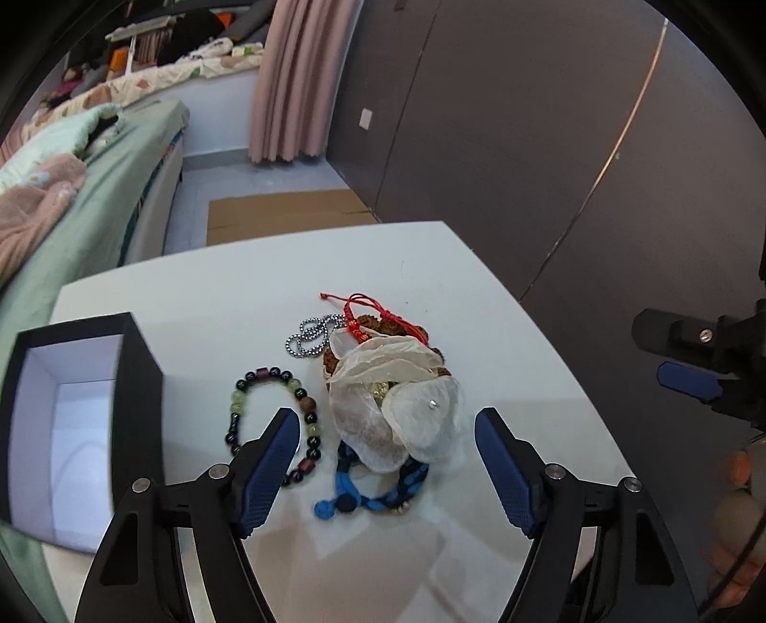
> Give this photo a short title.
Bracelets and a box on a white table
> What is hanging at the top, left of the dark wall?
a pink curtain
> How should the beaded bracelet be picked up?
gently pinch it by the beads, without pulling
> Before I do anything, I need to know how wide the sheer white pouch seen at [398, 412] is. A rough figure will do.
66 millimetres
